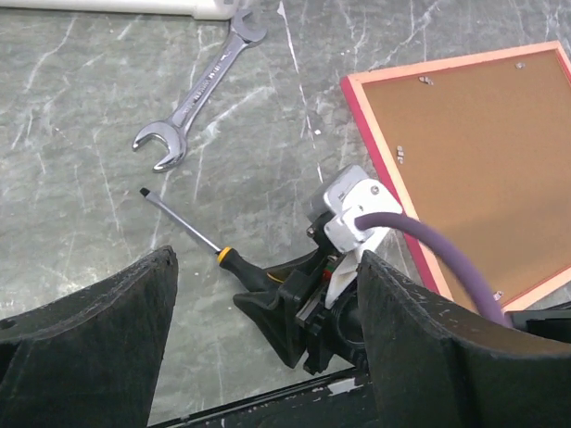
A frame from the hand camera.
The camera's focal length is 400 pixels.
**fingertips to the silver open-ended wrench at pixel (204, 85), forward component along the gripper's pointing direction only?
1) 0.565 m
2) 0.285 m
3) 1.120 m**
2)

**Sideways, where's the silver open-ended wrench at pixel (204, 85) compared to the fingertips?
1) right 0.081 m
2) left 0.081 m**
2)

